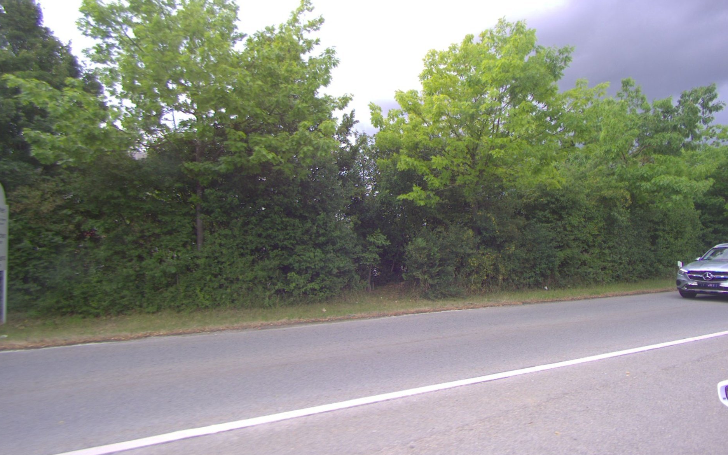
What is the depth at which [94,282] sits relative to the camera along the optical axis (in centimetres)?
837

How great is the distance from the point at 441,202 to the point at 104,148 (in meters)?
10.5

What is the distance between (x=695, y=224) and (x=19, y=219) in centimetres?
2555

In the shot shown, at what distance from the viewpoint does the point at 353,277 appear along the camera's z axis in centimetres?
1123

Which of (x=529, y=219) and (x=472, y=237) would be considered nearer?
(x=472, y=237)

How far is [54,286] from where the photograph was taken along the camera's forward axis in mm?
8180

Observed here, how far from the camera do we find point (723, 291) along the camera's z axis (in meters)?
11.1

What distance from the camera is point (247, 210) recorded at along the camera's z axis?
9.28 m

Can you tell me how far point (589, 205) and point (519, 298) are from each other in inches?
278

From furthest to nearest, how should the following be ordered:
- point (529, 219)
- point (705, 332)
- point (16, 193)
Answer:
point (529, 219) → point (16, 193) → point (705, 332)

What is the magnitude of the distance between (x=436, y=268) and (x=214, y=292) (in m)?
6.34

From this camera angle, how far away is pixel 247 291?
9.22 meters

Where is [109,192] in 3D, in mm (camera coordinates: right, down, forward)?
(-5708, -748, 8603)

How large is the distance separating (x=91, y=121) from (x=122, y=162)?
155 cm

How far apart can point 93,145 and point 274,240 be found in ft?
14.1

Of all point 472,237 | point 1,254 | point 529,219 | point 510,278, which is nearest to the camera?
point 1,254

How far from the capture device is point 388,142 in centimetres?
1279

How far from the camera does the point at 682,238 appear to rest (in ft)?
59.4

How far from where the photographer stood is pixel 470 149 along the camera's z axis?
1310 cm

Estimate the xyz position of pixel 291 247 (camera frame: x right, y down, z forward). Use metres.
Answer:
(-1.84, 0.50, 9.74)

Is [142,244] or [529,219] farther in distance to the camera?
[529,219]

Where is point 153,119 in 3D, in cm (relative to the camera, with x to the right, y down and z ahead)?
(-531, -260, 969)

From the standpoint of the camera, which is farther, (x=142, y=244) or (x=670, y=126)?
(x=670, y=126)
